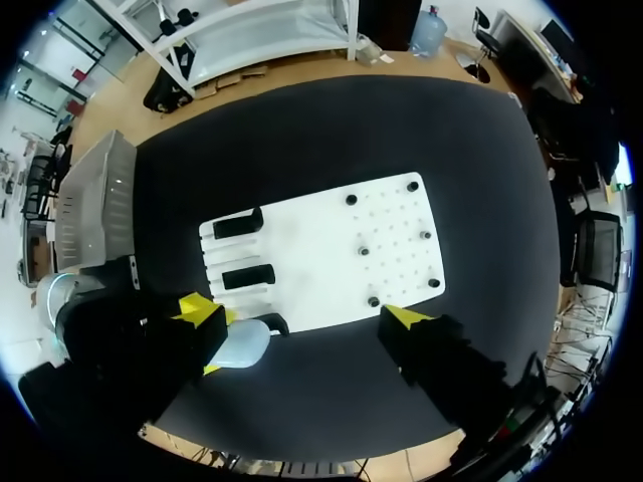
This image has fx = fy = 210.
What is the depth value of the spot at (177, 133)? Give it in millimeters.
284 mm
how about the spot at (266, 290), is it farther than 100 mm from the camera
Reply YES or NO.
YES
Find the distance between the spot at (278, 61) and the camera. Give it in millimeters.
1091 mm
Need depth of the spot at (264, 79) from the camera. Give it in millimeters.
1085 mm
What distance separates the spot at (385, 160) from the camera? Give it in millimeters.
248 mm
